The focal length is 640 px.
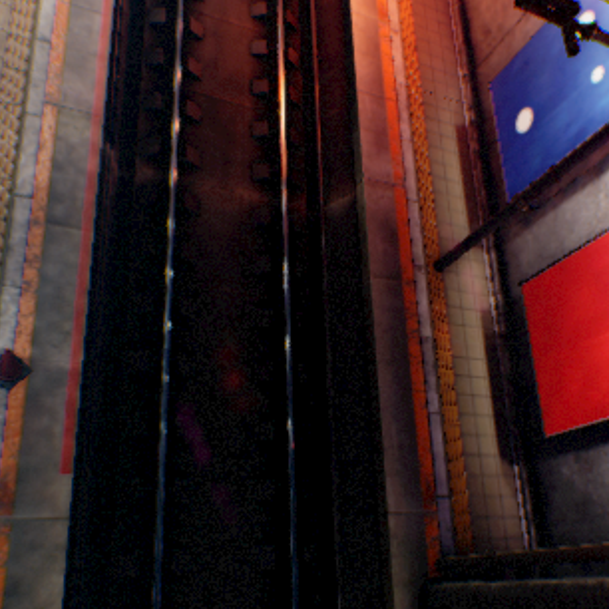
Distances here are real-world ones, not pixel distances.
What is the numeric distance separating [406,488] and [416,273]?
3.90 m

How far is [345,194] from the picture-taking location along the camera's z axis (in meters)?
12.5

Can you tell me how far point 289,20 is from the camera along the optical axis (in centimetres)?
1428

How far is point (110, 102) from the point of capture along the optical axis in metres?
11.3

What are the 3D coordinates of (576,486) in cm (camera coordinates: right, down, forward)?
(431, 289, 956)

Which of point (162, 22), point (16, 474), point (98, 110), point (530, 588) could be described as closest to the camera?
point (530, 588)

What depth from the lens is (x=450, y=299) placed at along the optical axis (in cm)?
1159

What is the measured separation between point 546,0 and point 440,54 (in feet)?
26.8

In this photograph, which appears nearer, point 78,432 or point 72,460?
point 72,460

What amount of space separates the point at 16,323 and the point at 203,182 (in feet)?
15.2

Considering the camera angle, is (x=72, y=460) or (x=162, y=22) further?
(x=162, y=22)

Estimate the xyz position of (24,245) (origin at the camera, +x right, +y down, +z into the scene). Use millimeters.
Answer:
(-3761, -756, 9094)

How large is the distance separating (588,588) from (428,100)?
10096 millimetres

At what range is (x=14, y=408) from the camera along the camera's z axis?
8.23 m

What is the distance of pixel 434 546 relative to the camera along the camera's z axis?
9.56 metres

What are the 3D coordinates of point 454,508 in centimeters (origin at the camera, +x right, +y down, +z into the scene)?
(245, 332, 991)

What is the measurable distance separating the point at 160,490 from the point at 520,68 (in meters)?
9.31

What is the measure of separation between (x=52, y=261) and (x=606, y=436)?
27.6 feet

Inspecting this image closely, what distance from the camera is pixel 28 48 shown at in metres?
10.3

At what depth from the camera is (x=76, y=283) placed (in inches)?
361

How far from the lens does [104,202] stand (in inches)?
413

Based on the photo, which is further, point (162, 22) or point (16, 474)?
point (162, 22)

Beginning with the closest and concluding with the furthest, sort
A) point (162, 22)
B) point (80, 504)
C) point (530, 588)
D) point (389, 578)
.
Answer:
point (530, 588), point (80, 504), point (389, 578), point (162, 22)
